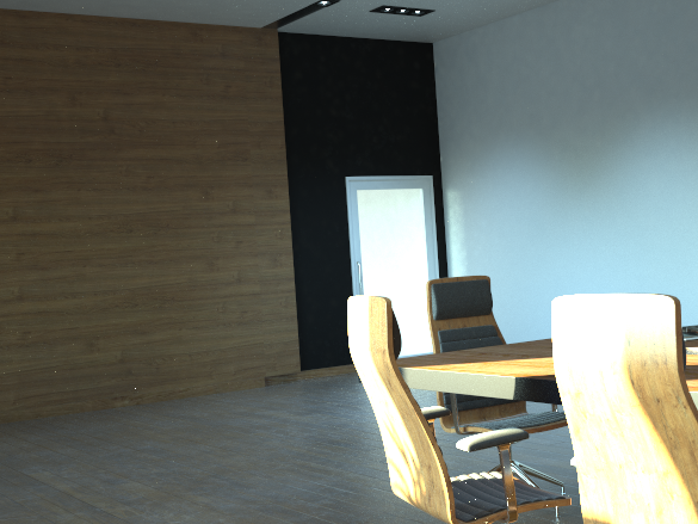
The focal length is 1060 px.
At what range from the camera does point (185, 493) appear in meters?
5.93

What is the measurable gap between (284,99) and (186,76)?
1177mm

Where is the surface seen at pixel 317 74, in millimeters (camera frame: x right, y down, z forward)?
(-336, -2034, 11505)

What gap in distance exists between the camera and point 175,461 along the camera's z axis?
22.8 ft

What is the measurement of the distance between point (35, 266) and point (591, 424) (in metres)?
7.83

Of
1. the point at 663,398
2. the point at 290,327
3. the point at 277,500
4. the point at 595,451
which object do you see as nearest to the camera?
the point at 663,398

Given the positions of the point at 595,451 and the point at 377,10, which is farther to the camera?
the point at 377,10

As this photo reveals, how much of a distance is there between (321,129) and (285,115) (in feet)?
1.51

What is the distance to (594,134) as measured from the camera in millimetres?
10322

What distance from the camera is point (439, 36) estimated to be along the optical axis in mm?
12023

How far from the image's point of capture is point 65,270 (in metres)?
9.81

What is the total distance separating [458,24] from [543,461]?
6505mm

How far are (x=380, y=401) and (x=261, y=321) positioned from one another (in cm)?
737

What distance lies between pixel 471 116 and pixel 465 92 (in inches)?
11.4

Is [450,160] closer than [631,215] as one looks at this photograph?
No

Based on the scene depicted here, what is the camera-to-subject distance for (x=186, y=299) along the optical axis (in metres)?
10.5

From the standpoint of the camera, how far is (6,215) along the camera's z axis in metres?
9.54

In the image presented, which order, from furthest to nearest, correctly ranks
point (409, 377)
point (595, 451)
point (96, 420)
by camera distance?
point (96, 420), point (409, 377), point (595, 451)

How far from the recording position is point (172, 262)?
10.4 metres

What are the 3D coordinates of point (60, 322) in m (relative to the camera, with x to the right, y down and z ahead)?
(-2.66, 0.56, 9.77)

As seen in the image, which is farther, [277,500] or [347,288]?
[347,288]

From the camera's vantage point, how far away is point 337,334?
37.8ft

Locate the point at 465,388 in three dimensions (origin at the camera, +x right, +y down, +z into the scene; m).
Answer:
(0.44, 0.47, 3.92)
